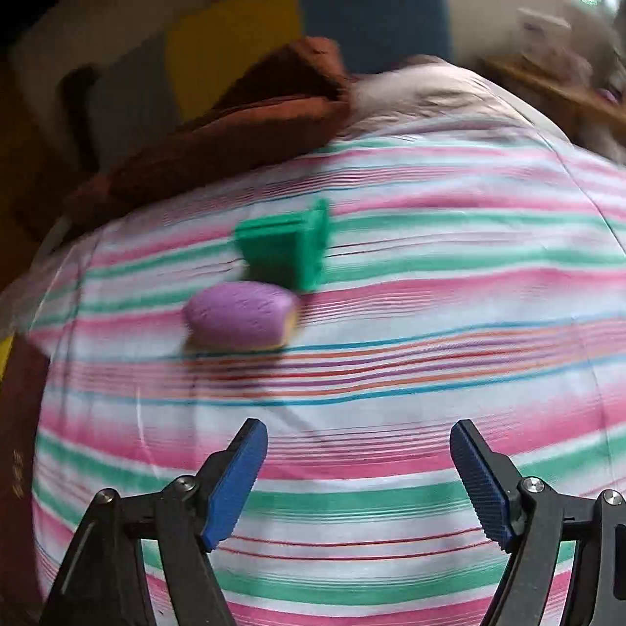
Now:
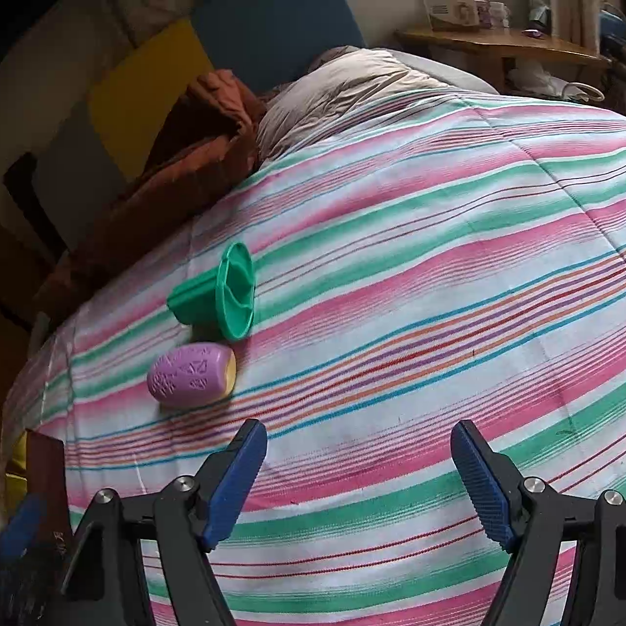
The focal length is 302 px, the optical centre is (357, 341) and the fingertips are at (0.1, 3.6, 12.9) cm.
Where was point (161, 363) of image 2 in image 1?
[212, 292]
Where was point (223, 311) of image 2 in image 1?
[301, 257]
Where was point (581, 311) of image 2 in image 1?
[625, 353]
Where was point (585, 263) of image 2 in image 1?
out of view
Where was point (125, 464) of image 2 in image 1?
[124, 397]
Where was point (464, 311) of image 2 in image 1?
[535, 326]
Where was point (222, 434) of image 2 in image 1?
[263, 387]
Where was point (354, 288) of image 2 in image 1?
[437, 276]
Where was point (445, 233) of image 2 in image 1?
[524, 252]
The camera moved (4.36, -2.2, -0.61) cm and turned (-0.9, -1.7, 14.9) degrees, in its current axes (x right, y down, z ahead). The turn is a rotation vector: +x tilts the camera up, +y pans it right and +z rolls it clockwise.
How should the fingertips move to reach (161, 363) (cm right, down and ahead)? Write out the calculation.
Match in image 1: (212, 292)
Lens distortion: too large to triangulate
Depth by eye ≈ 16.7 cm
Right of the camera ≈ -12.9 cm
Down from the camera ≈ 1.4 cm
Offset = (right, down, depth) - fingertips = (-12.9, 1.4, 16.7) - (0.1, 3.6, 12.9) = (-13.0, -2.2, 3.8) cm
Would the fingertips close on that exact spot? no
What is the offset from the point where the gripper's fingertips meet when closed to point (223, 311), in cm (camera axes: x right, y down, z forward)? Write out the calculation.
Match in image 1: (301, 257)
Lens distortion: too large to triangulate
Depth by eye ≈ 16.5 cm
Right of the camera ≈ -8.0 cm
Down from the camera ≈ -1.8 cm
Offset = (right, down, depth) - fingertips = (-8.0, -1.8, 16.5) - (0.1, 3.6, 12.9) = (-8.1, -5.4, 3.6) cm
Would the fingertips close on that exact spot? no
